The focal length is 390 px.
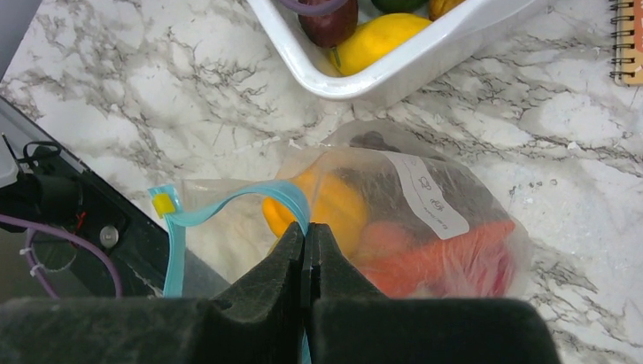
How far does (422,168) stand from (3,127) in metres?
0.626

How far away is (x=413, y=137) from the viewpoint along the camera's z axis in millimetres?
391

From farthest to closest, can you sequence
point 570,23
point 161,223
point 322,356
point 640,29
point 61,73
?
1. point 61,73
2. point 161,223
3. point 570,23
4. point 640,29
5. point 322,356

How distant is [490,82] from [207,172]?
0.328 meters

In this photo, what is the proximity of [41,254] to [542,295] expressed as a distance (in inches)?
24.58

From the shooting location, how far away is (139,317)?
3.3 centimetres

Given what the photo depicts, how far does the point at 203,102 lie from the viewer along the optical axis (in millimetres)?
476

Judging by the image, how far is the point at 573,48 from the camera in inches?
13.82

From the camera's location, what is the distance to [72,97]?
548 millimetres

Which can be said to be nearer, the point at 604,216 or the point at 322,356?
the point at 322,356

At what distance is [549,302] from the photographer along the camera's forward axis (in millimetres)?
340

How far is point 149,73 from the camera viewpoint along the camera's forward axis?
0.507 metres

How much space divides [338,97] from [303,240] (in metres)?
0.164

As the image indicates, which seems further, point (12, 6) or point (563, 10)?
point (12, 6)

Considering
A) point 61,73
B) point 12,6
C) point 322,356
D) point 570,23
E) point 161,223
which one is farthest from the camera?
point 12,6

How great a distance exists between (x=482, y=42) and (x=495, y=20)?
0.087 m

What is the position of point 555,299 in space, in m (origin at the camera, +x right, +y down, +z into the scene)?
(0.211, 0.106, 0.338)

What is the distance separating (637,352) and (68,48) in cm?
76.0

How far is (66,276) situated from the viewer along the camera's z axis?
51.9 centimetres

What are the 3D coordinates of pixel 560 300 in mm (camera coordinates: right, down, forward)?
(214, 106, 337)

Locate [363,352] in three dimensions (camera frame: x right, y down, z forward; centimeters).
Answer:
(0.3, 1.4, 3.1)

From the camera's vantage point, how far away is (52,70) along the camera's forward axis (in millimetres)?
566
